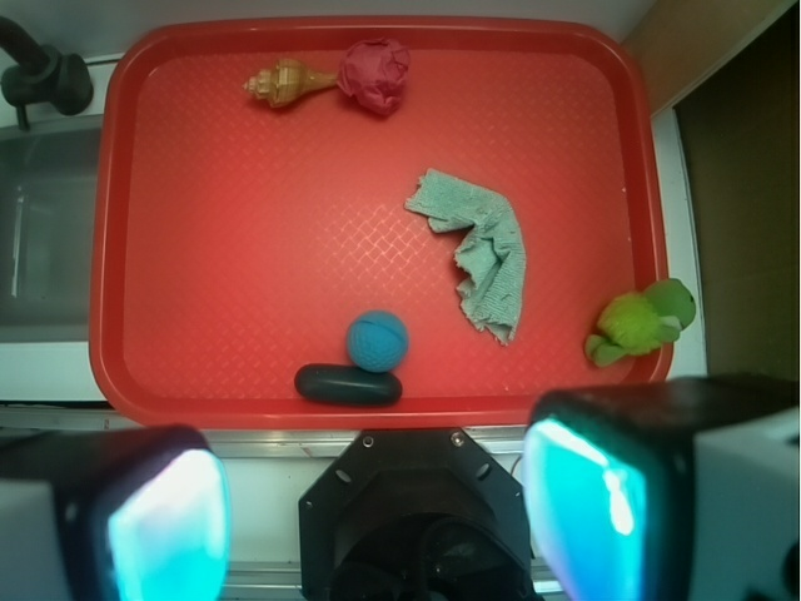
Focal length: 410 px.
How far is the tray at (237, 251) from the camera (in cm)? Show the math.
True span ≈ 40.6 cm
Edges: (96, 227), (660, 218)
Span in the image = √((660 - 96)² + (227 - 218)²) = 564 px
Distance from the camera = focal length × true span / span in the image = 410 × 40.6 / 564 = 29.5 cm
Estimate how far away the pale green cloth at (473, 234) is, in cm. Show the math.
True span ≈ 11.8 cm
Edges: (438, 170), (518, 316)
Span in the image = √((518 - 438)² + (316 - 170)²) = 166 px
Distance from the camera = focal length × true span / span in the image = 410 × 11.8 / 166 = 29.1 cm
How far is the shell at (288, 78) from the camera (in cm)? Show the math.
True span ≈ 2.7 cm
Edges: (281, 61), (297, 99)
Span in the image = √((297 - 281)² + (99 - 61)²) = 41 px
Distance from the camera = focal length × true span / span in the image = 410 × 2.7 / 41 = 27.0 cm
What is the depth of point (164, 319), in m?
0.29
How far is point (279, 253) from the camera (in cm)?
29.5
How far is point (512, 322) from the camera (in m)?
0.28
